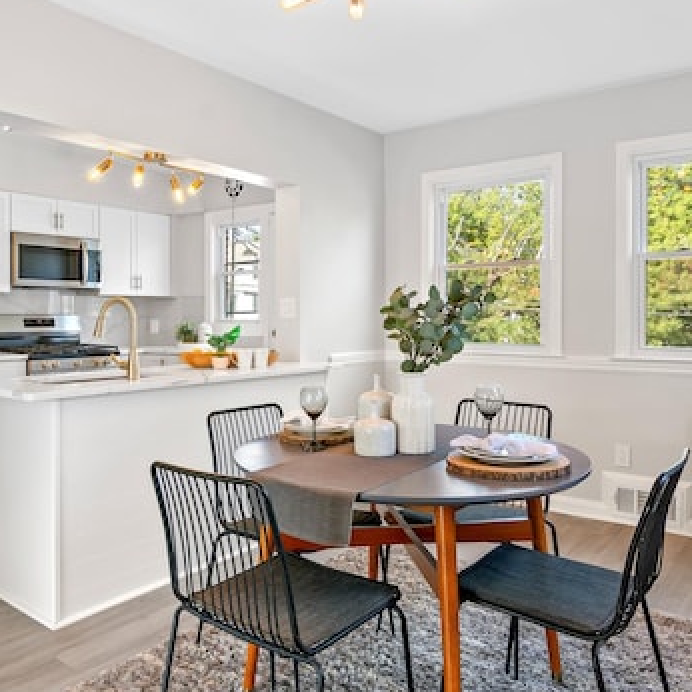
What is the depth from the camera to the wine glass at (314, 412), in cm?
248.4
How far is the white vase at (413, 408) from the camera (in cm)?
236.7
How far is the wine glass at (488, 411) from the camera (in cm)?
251.6
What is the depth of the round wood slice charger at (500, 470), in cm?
203.5
